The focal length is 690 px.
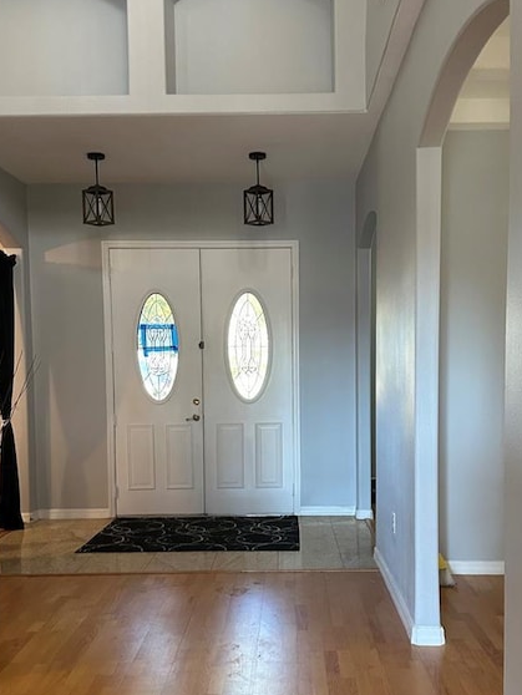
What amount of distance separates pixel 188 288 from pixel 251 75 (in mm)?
1908

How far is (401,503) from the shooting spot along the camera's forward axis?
355 centimetres

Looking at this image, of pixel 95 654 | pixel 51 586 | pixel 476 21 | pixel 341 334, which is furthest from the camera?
pixel 341 334

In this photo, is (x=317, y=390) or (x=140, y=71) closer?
(x=140, y=71)

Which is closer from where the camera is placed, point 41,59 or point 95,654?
point 95,654

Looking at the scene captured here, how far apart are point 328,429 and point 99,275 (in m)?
2.38

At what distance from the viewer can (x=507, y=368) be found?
1.83m

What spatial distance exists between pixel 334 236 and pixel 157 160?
160cm

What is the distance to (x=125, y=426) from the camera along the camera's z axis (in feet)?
19.8

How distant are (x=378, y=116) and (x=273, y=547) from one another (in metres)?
3.00

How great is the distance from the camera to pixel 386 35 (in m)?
3.35

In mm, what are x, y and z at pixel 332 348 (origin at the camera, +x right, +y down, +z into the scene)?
(617, 12, 5926)

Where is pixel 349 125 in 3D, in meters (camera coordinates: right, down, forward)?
(0.57, -1.42, 4.53)

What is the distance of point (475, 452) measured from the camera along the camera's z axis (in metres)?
4.14

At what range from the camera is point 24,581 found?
428 cm

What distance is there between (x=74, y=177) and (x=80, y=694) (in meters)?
4.25

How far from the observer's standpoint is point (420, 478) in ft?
10.3

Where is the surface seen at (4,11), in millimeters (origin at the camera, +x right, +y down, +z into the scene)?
(-1693, -2208, 4832)

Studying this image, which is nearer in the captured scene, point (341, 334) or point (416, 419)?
point (416, 419)

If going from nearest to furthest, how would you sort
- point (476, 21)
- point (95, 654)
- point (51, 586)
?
point (476, 21)
point (95, 654)
point (51, 586)

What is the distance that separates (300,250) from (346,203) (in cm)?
56

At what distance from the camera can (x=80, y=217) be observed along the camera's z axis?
6.04 m

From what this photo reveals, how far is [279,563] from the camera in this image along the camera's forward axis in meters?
4.49
